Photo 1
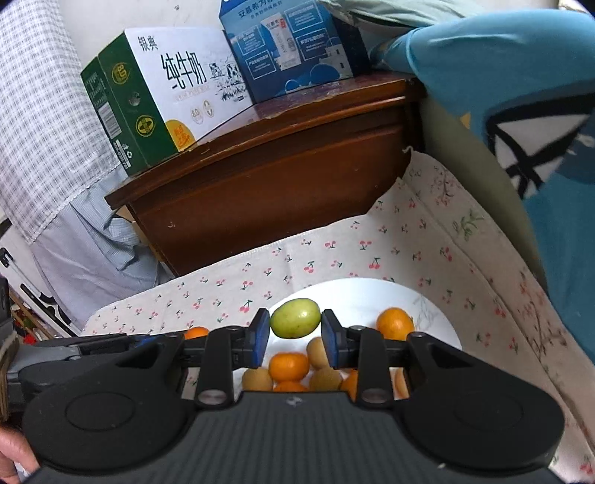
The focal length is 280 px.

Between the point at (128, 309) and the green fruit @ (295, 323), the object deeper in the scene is the point at (128, 309).
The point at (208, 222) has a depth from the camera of 0.408 meters.
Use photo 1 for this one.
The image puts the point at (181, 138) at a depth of 0.328 meters.
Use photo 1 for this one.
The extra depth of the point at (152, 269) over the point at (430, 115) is 0.404 meters.
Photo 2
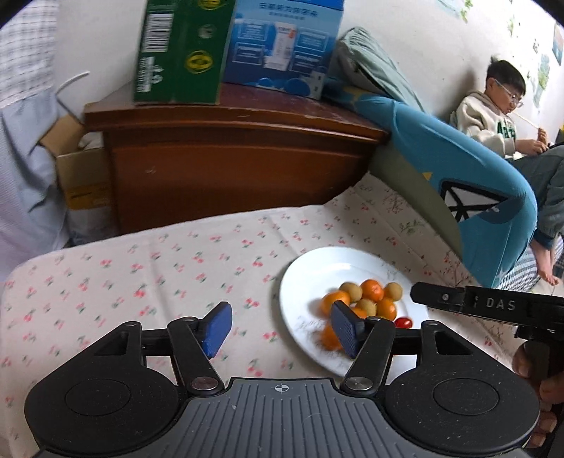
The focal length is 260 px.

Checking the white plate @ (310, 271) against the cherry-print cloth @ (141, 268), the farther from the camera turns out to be the white plate.
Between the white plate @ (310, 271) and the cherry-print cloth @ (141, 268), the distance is 0.213 meters.
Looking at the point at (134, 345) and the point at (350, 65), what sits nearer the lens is the point at (134, 345).
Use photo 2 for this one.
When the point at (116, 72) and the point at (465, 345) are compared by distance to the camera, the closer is the point at (465, 345).
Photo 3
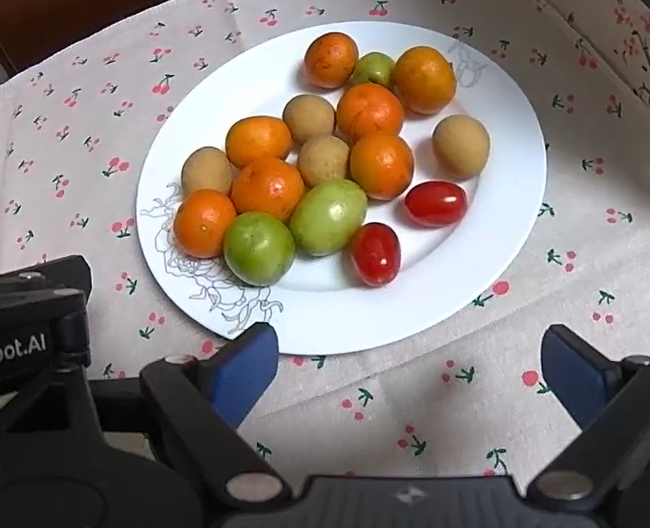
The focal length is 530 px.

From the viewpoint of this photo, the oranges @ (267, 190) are 0.227 meters away.
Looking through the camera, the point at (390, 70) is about 0.257 meters away.
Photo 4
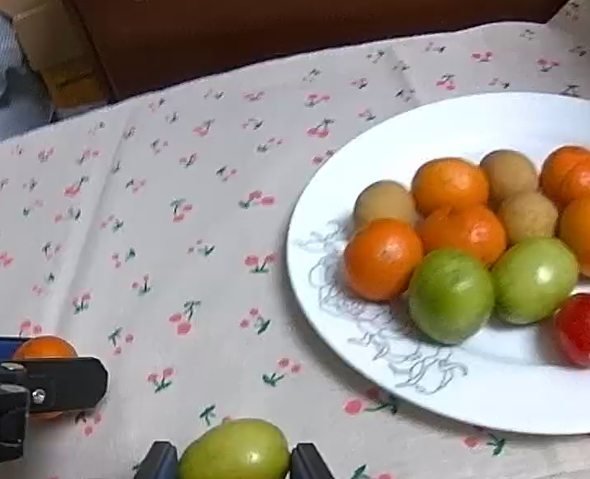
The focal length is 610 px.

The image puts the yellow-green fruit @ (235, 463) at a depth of 0.138 meters.
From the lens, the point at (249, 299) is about 0.254 meters away.
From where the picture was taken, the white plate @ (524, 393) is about 0.180 meters away.
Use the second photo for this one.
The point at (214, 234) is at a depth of 0.358 meters.
